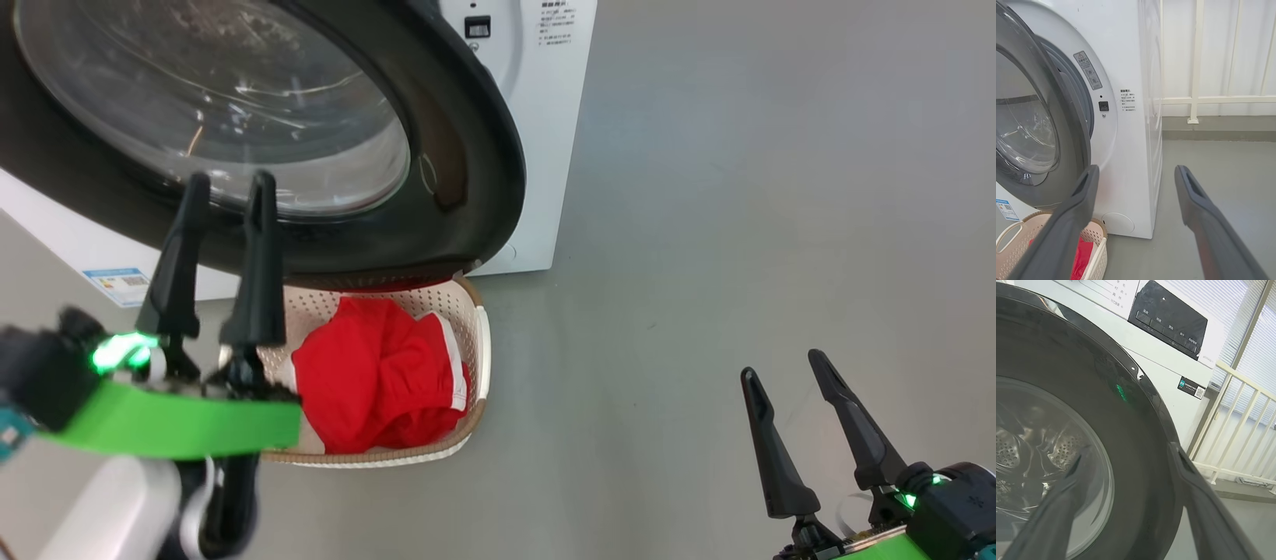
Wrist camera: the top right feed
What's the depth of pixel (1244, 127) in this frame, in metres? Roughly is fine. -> Approximately 1.03 m.
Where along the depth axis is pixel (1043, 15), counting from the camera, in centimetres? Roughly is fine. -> It's roughly 34 cm from the lens.
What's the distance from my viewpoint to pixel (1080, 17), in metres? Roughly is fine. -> Roughly 0.32 m.
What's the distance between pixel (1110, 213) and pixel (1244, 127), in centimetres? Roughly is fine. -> About 86 cm apart.
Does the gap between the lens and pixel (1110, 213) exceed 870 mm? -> no
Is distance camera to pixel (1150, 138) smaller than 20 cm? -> no
